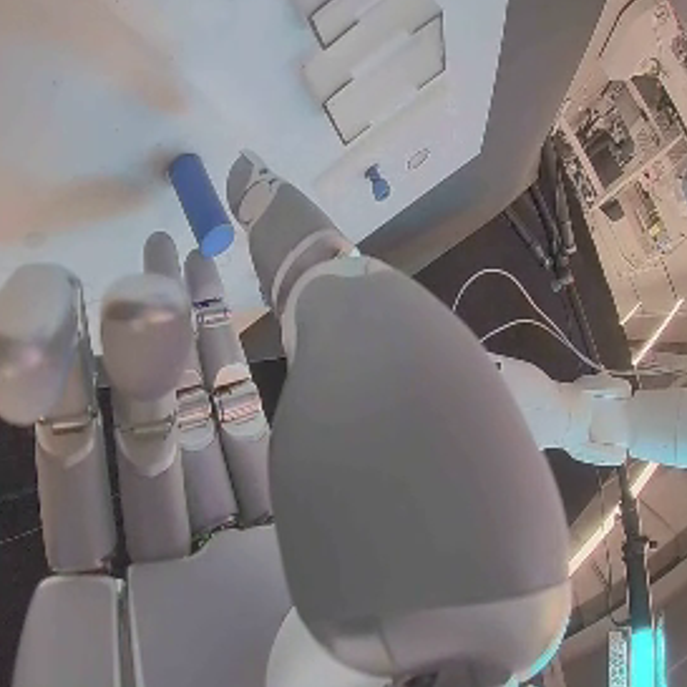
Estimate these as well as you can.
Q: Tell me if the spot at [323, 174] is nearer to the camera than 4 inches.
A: no
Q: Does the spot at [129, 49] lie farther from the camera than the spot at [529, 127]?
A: no
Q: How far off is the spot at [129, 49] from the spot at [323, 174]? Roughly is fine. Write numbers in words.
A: six inches
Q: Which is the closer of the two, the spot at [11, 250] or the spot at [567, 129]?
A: the spot at [11, 250]
